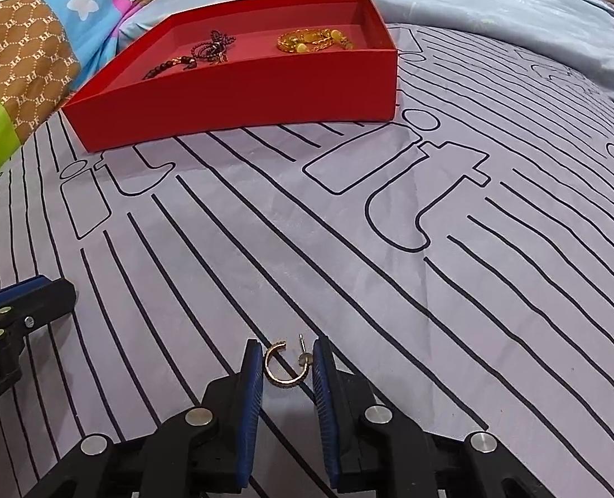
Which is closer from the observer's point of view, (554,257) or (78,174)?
(554,257)

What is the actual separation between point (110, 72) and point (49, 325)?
232mm

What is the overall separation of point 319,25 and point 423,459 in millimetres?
424

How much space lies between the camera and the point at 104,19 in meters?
0.384

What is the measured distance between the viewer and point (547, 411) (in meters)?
0.098

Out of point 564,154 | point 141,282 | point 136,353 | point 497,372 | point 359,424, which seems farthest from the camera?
point 564,154

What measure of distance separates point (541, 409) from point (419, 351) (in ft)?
0.189

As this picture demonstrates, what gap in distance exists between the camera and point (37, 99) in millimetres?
305

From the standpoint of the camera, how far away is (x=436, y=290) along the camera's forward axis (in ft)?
0.447

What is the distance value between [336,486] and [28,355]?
0.169 m

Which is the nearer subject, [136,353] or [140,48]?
[136,353]

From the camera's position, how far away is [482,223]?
0.503ft

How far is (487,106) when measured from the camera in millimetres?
218

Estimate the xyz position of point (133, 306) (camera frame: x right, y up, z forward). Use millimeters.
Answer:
(-82, -27, 147)

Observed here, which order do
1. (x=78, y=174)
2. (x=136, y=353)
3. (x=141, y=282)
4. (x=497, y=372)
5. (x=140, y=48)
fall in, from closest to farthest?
(x=497, y=372) < (x=136, y=353) < (x=141, y=282) < (x=78, y=174) < (x=140, y=48)

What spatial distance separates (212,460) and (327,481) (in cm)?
5.5

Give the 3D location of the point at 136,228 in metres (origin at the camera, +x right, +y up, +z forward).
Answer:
(-0.094, 0.012, 0.176)

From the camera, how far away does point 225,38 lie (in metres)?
0.340

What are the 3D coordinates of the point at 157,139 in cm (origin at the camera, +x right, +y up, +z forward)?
(-10.8, 8.2, 22.8)

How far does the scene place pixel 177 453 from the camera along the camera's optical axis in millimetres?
60

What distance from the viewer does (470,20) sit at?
1.022 feet

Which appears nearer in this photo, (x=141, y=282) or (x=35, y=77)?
(x=141, y=282)

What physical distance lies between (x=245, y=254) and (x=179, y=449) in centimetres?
10.4
